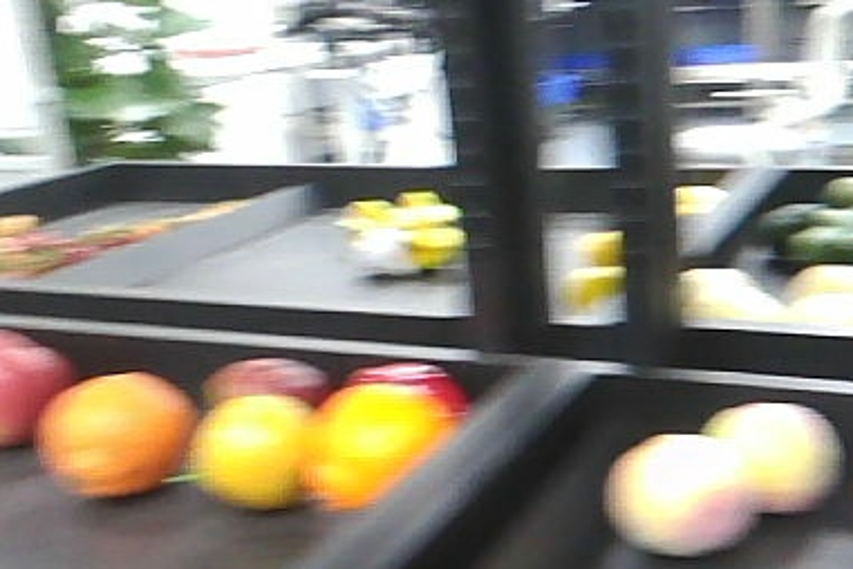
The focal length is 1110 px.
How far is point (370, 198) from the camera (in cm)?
178.4
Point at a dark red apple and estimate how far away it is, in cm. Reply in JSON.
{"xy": [274, 375], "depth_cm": 88.6}
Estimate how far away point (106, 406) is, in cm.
81.5
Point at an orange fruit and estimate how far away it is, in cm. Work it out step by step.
Position in the image: (115, 431)
Endpoints: (116, 375), (116, 496)
Apparent size = 496 - 375 = 121 px
Actual size ~ 9.1 cm
Depth = focal length * actual size / apparent size = 1110 * 9.1 / 121 = 83.5 cm
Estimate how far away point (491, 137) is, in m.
0.852
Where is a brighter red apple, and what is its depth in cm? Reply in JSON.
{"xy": [1, 375], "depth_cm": 91.6}
